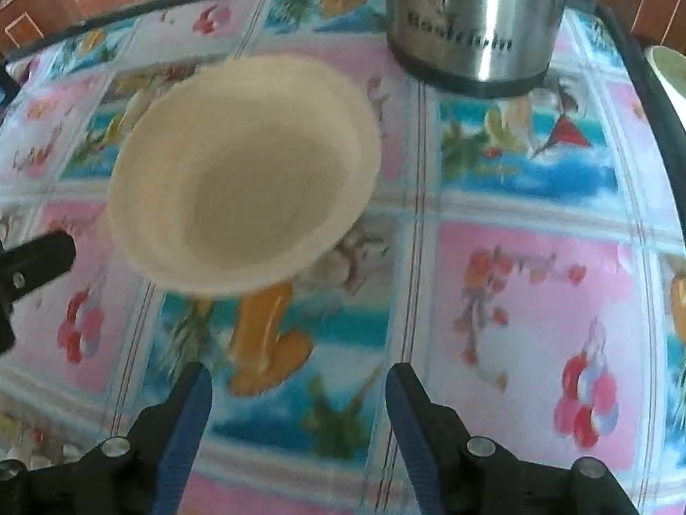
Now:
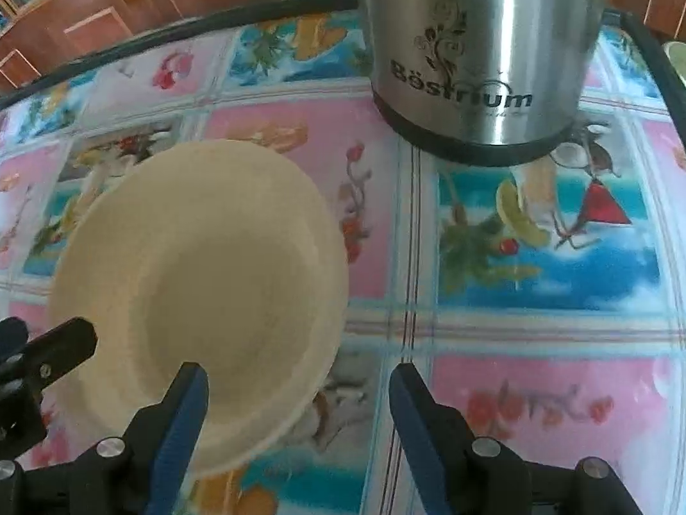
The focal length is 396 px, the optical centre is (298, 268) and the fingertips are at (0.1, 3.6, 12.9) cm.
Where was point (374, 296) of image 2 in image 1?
[391, 179]
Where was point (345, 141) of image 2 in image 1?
[366, 74]
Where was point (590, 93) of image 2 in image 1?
[562, 57]
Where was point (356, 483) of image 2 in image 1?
[382, 321]
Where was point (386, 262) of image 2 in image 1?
[400, 156]
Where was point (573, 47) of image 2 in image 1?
[542, 9]
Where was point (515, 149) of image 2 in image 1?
[499, 85]
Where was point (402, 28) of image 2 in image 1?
out of view
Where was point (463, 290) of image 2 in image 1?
[460, 179]
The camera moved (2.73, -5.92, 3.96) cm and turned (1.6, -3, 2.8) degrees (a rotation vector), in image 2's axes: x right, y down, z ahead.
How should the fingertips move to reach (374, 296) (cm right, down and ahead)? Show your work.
Same point in image 1: (391, 179)
Lens distortion: small
Corrected for the turn = (391, 179) rotated by (-1.6, 3, -2.8) degrees = (408, 184)
Shift in y = 184 - 296 = -112 px
Pixels from centre = 184 - 268 = -84 px
Depth = (focal length * move down - pixels from centre * move ahead) / shift = (396 * (-5.92) - (-84) * 3.96) / (-112) = (-2344.32 - (-332.64)) / (-112) = -2011.68 / (-112) = 18.0 cm
Right of the camera = (x - centre x) * depth / focal length = (374 - 298) * 18.0 / 396 = 3.5 cm
Down from the camera = (y - centre y) * depth / focal length = (296 - 268) * 18.0 / 396 = 1.3 cm
Offset = (right, down, depth) - fingertips = (3.5, 1.3, 18.0) - (0.1, 3.6, 12.9) = (3.4, -2.3, 5.1) cm
Would the fingertips close on that exact spot? no
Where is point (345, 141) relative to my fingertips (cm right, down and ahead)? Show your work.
Same point in image 1: (366, 74)
Lens distortion: too large to triangulate
Estimated depth ≈ 21.0 cm
Right of the camera ≈ 2.6 cm
Down from the camera ≈ -7.0 cm
Offset = (right, down, depth) - fingertips = (2.6, -7.0, 21.0) - (0.1, 3.6, 12.9) = (2.5, -10.6, 8.1) cm
Would the fingertips close on that exact spot? no
